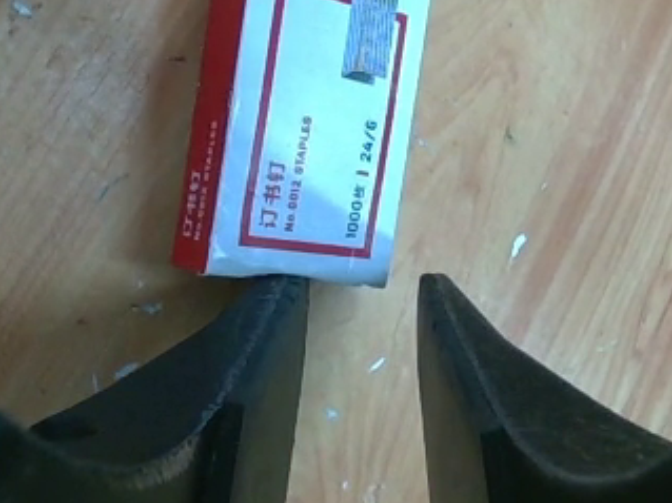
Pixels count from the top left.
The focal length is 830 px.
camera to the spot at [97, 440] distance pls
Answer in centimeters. 7.2 cm
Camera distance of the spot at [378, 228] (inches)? 5.7 in
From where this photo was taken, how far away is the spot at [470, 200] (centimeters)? 18.0 cm
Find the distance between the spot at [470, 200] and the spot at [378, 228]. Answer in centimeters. 4.3 cm
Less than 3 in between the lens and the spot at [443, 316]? No
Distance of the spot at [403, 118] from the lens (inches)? 5.6 in
